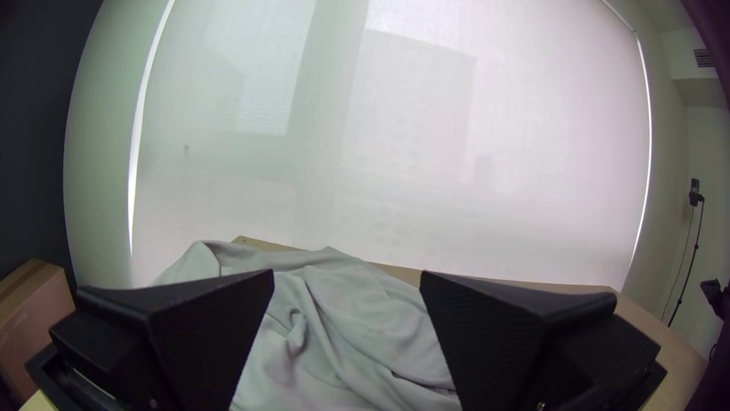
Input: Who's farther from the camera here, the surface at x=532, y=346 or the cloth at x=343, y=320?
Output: The cloth at x=343, y=320
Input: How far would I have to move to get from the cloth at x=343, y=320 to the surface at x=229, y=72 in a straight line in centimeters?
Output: Approximately 59.5 cm
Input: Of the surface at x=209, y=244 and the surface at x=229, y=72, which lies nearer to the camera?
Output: The surface at x=209, y=244
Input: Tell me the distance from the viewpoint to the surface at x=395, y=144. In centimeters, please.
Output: Approximately 55.5 cm
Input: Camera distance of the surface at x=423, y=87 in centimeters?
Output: Approximately 53.3 cm
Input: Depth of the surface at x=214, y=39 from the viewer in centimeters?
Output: Approximately 51.7 cm
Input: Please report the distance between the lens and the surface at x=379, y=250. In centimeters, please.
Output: Approximately 59.0 cm
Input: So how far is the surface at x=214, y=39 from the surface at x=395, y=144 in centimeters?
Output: Approximately 54.4 cm
